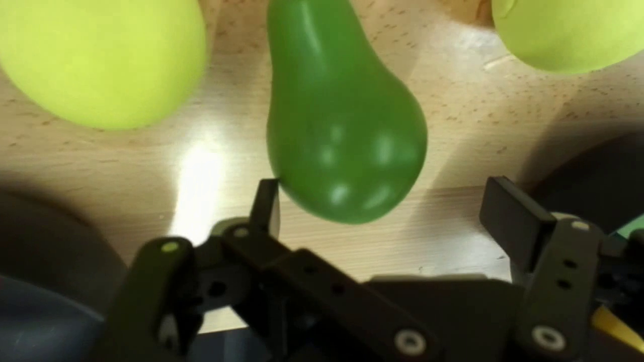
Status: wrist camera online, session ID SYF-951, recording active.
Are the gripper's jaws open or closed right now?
The gripper's jaws are open.
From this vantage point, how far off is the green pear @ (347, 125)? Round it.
5 inches
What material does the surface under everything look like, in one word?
Wood
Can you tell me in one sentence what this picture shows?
A black gripper is near a shiny green pear-shaped object on a wooden surface, with two round yellow-green objects and some dark, curved items around it.
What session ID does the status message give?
The session ID is SYF-951.
